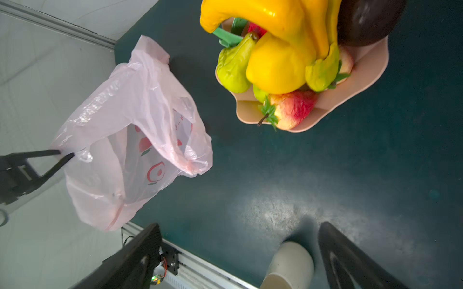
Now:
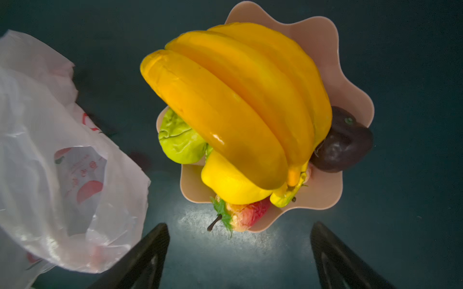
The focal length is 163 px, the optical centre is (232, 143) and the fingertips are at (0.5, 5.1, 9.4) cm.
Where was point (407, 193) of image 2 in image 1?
out of view
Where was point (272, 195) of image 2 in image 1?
[305, 69]
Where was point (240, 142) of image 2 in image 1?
out of view
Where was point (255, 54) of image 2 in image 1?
out of view
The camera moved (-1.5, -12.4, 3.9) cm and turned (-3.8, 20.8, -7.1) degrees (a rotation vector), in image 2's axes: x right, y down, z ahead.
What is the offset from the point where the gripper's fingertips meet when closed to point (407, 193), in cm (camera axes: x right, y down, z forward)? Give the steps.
In image 1: out of view, so can't triangulate
Depth by eye ≈ 21.4 cm
Right of the camera ≈ 23.1 cm
Down from the camera ≈ 6.2 cm
From the fingertips = (right, down, depth) - fingertips = (23.1, 6.2, 21.4) - (0.5, 5.1, 9.4) = (22.6, 1.1, 12.0) cm
Between the fingers? no
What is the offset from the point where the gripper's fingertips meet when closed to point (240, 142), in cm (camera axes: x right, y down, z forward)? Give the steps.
In image 1: out of view, so can't triangulate
Depth by eye ≈ 9.2 cm
Right of the camera = (x - centre x) · depth / focal length = (240 - 232) · 9.2 / 163 = 0.5 cm
Down from the camera = (y - centre y) · depth / focal length = (142 - 143) · 9.2 / 163 = -0.1 cm
From the fingertips = (right, down, depth) - fingertips = (0.5, -0.1, 9.2) - (0.5, 5.1, 9.4) = (0.0, -5.2, -0.2) cm
Between the fingers? no
